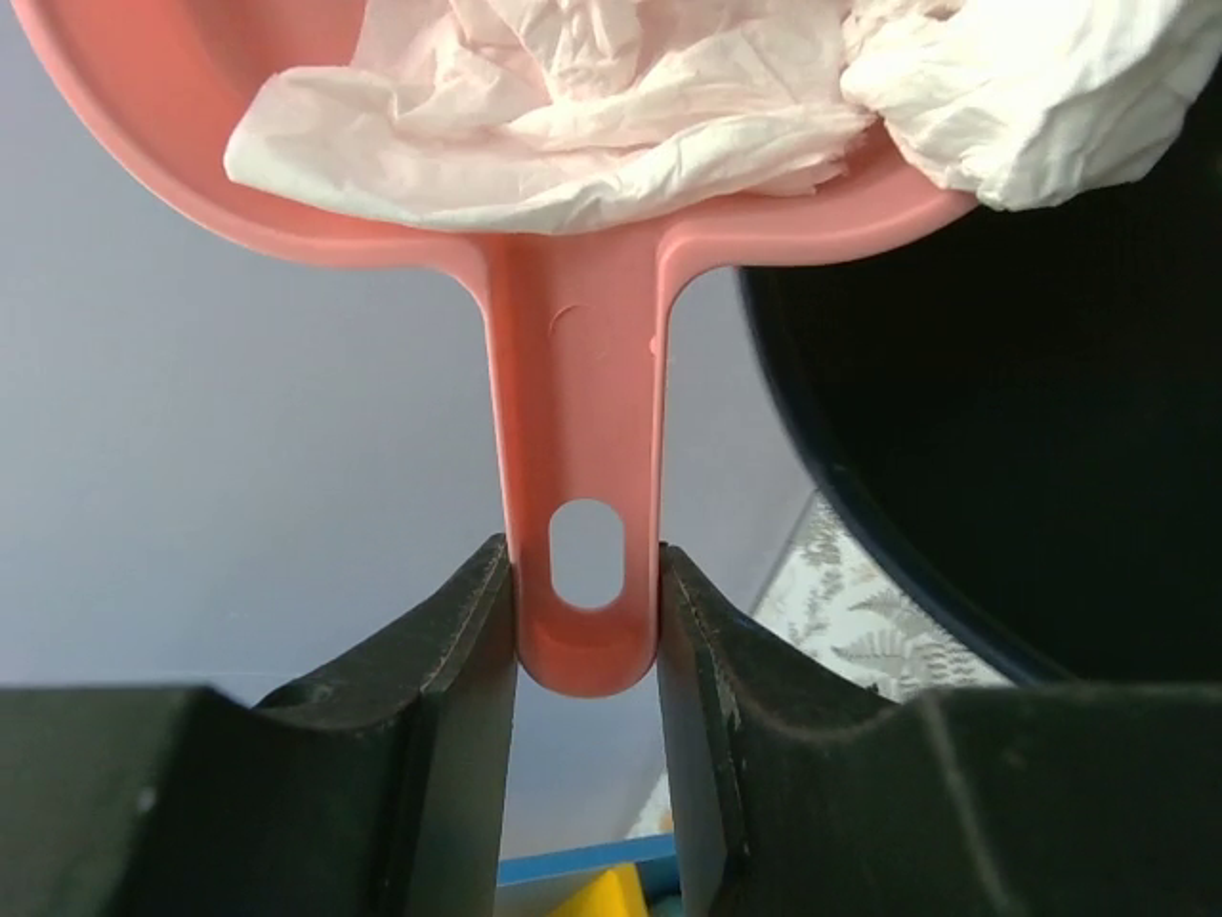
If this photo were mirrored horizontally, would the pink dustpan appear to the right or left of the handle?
right
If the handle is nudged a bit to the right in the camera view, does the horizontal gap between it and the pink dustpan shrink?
no
